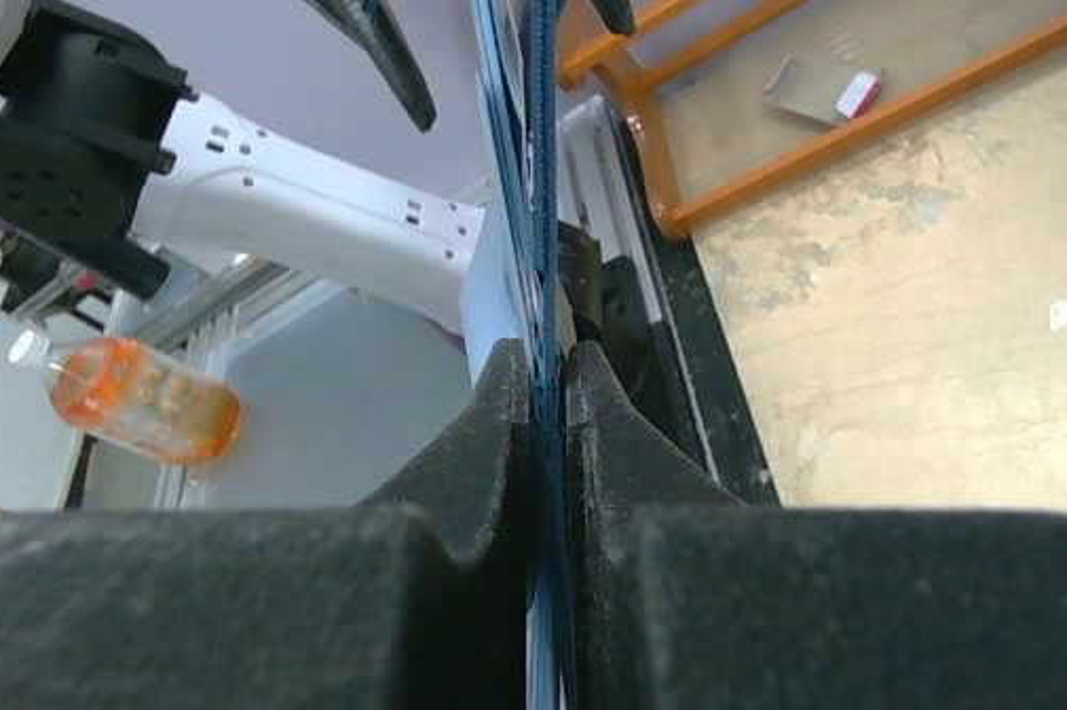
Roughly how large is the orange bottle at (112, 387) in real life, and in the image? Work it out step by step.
Actual span ≈ 21.1 cm
Edges: (16, 343), (231, 441)
Span in pixels = √((231 − 16)² + (441 − 343)²) = 236 px
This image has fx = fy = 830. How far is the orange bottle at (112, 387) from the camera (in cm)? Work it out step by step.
Distance from the camera = focal length × actual span / span in pixels = 830 × 21.1 / 236 = 74.2 cm
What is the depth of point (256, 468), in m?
0.786
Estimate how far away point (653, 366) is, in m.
0.573
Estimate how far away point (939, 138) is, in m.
0.537
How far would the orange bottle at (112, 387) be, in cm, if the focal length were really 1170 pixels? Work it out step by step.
Distance from the camera = focal length × actual span / span in pixels = 1170 × 21.1 / 236 = 104.6 cm
